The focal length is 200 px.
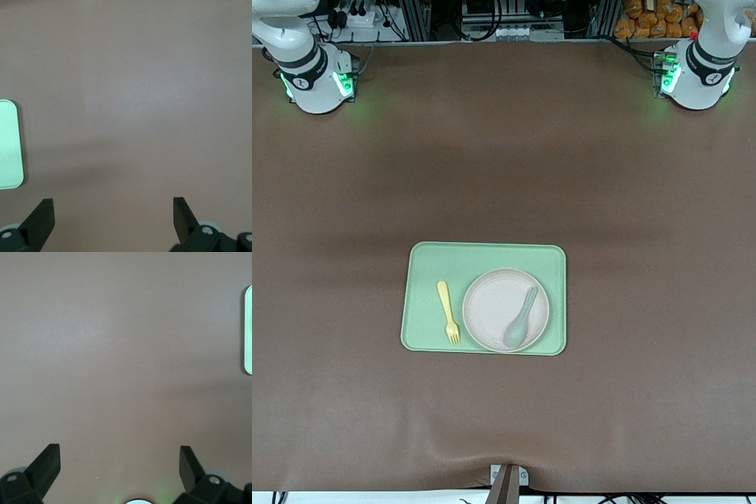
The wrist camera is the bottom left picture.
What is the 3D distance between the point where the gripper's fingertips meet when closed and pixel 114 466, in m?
0.579

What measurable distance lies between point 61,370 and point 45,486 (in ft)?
1.801

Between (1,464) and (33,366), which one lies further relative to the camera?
(1,464)

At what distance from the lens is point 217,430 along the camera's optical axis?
25.44 inches

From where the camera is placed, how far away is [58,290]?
2.008 feet

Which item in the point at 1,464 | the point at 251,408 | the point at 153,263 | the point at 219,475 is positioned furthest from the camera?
the point at 1,464

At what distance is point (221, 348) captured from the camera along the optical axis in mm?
606

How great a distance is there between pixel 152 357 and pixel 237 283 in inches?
12.72

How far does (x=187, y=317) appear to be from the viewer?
0.599m

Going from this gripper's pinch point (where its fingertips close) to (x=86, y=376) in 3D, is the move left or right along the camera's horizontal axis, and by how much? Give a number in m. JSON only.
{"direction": "left", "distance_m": 0.118}

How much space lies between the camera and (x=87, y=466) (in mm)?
696

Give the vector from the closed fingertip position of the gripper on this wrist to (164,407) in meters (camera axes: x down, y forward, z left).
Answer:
(0.029, 0.482, -0.128)

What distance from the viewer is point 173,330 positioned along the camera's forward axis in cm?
60.8

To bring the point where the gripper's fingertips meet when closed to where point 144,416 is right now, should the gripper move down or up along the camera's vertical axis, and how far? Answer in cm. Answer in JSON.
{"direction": "down", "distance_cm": 6.1}

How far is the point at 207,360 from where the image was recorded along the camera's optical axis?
615mm

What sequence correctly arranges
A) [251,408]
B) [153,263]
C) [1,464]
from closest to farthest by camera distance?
1. [153,263]
2. [251,408]
3. [1,464]

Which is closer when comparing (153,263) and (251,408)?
(153,263)

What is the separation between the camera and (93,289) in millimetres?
605

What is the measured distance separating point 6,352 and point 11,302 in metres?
0.154

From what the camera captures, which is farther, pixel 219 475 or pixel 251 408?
pixel 219 475

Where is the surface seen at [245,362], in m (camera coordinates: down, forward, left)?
(-0.047, 0.603, -0.363)

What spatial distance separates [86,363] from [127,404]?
0.599 ft

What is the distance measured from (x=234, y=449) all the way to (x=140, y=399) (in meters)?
0.356

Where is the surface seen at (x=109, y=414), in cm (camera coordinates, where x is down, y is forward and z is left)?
(11.8, 66.2, 5.3)

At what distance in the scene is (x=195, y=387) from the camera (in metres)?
0.630

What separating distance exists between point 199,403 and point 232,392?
0.356ft

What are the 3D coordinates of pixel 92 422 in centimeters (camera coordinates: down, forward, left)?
(14.6, 67.0, 11.1)
